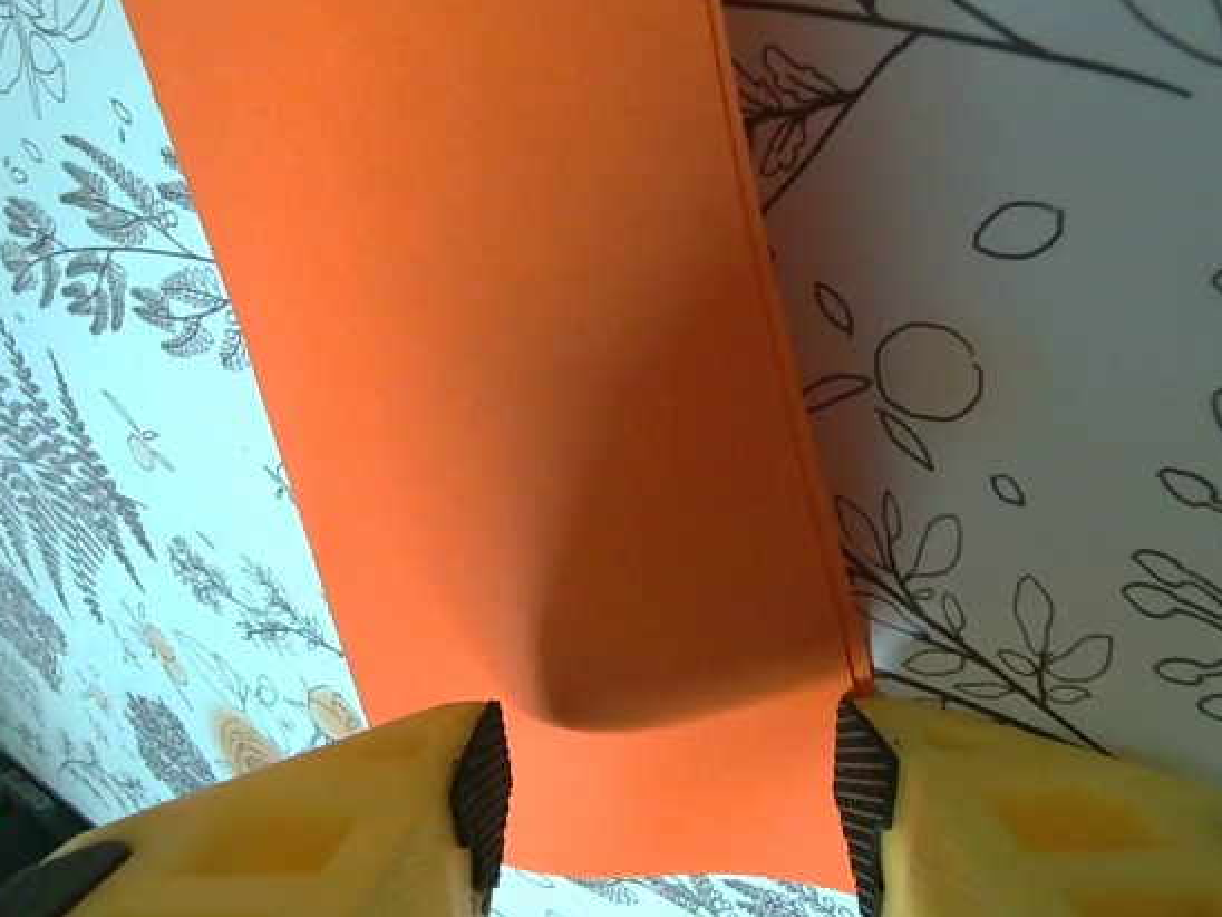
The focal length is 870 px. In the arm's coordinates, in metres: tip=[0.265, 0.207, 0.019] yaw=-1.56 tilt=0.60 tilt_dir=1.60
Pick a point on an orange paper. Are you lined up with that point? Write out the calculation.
Orange paper: pixel (444, 88)
Where the gripper would land if lowered vertically: (711, 697)
Error right in the image ≈ -0.029 m
Error up in the image ≈ 0.064 m
Image right, in the arm's axes = (cos(yaw), sin(yaw)) = (cos(-1.56), sin(-1.56)) = (0.011, -1.000)
Image up, in the arm's axes = (-sin(yaw), cos(yaw)) = (1.000, 0.011)
Move = error right · image right + error up · image up = -0.029 · (0.011, -1.000) + 0.064 · (1.000, 0.011) = (0.064, 0.030) m
Target = tip + move = (0.265, 0.207) + (0.064, 0.030) = (0.329, 0.237) m
Length of the move = √(0.064² + 0.030²) = 0.071 m
Lined up (within 0.02 m)? 0.071 ≥ 0.02, so no
